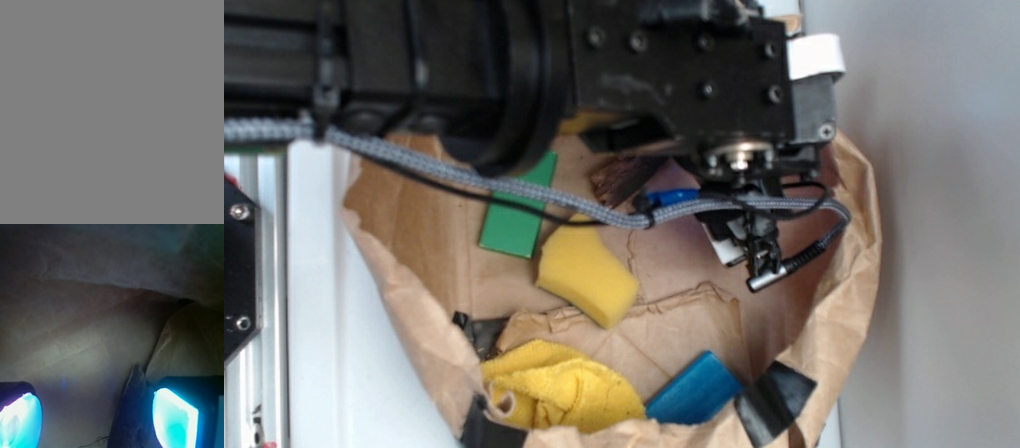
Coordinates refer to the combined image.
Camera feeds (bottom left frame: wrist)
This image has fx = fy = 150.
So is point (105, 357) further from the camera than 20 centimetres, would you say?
no
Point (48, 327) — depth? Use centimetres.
10.2
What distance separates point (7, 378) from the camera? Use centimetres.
9.3
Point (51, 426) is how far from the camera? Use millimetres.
93
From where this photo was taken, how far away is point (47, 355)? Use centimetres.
10.0
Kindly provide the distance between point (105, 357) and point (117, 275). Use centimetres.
6.2
